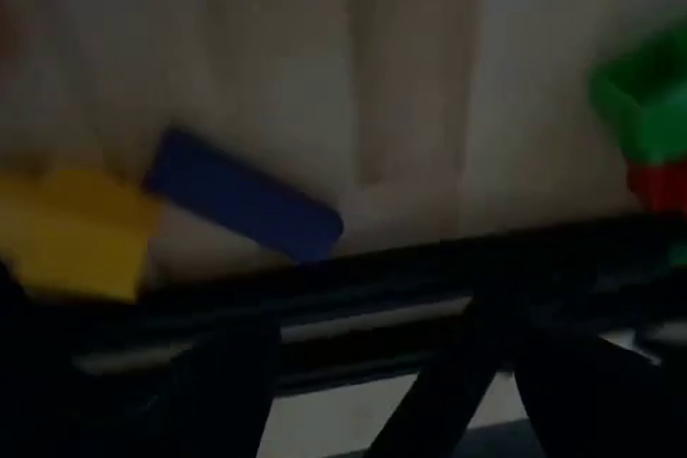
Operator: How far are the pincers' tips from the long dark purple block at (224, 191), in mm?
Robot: About 92 millimeters
